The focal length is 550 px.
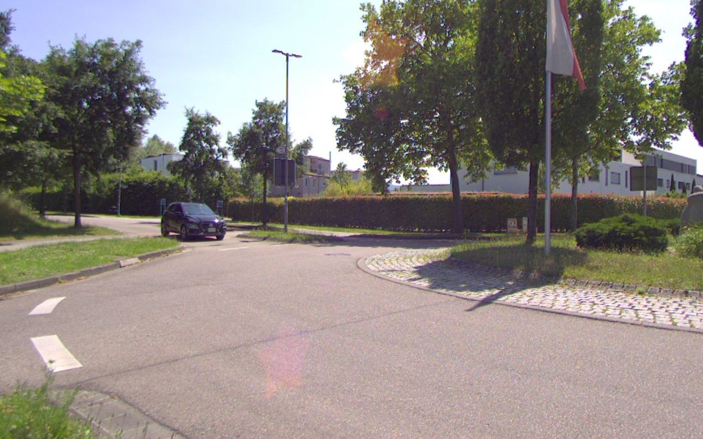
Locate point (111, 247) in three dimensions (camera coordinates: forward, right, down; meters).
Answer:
(14.38, -6.22, 0.70)

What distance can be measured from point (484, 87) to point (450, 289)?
712cm

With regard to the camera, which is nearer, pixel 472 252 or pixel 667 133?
pixel 472 252

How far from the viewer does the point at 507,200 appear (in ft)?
124

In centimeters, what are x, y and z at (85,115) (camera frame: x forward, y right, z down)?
(2643, -1281, -482)

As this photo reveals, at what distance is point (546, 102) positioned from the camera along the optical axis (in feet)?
43.3

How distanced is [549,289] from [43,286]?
8318mm

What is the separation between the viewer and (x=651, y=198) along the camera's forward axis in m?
43.1

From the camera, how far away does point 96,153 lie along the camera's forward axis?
27643 millimetres

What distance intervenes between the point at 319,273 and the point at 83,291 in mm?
4037

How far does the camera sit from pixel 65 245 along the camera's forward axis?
50.7 feet

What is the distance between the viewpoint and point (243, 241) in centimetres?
2016

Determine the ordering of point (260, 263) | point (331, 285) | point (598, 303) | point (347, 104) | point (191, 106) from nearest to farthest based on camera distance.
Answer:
point (598, 303) → point (331, 285) → point (260, 263) → point (347, 104) → point (191, 106)

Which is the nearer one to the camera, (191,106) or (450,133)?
(450,133)

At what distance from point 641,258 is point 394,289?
490cm

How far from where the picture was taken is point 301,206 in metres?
46.5

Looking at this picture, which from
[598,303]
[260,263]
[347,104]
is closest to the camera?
[598,303]

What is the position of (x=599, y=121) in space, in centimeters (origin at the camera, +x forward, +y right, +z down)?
(2582, 1169, -441)

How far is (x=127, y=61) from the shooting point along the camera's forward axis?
2758cm

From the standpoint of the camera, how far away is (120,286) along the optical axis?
9.35 m

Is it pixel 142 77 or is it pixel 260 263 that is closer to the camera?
pixel 260 263

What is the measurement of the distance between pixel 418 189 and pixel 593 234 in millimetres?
33756

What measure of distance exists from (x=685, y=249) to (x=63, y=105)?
83.2 ft
